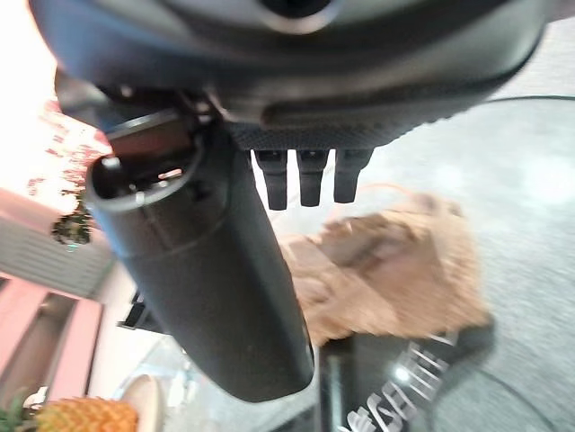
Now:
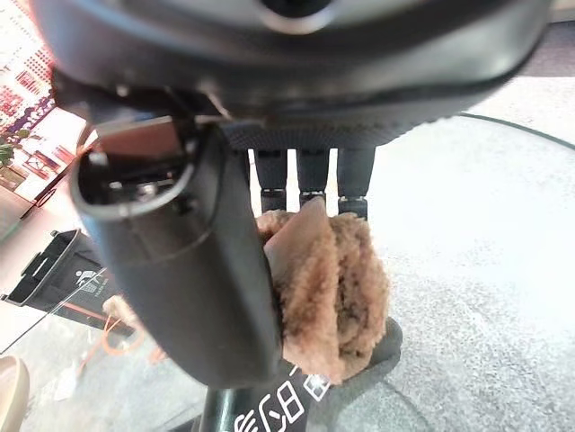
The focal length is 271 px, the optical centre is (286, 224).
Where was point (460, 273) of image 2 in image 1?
[554, 246]
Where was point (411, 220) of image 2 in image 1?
[484, 197]
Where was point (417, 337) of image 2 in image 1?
[514, 323]
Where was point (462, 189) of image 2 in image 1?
[540, 153]
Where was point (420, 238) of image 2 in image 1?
[499, 214]
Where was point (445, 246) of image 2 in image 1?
[530, 219]
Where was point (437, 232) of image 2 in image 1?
[519, 205]
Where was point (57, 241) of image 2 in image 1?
hidden
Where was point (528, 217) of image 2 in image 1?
out of view
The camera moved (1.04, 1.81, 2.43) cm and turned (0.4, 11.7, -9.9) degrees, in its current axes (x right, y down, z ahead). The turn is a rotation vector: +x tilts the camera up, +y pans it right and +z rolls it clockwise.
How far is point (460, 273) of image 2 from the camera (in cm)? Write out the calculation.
Match in image 1: (554, 246)
Lens distortion: small
With the camera's turn undone = (554, 246) rotated by (-0.4, -11.7, 9.9) degrees = (456, 279)
Parallax in y = 279 − 273 = 6 px, too small to triangulate
Depth by eye ≈ 48.7 cm
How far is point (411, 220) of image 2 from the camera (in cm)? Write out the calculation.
Match in image 1: (484, 197)
Lens distortion: small
With the camera's turn undone = (484, 197) rotated by (-0.4, -11.7, 9.9) degrees = (411, 228)
Parallax in y = 228 − 220 = 8 px, too small to triangulate
Depth by eye ≈ 59.6 cm
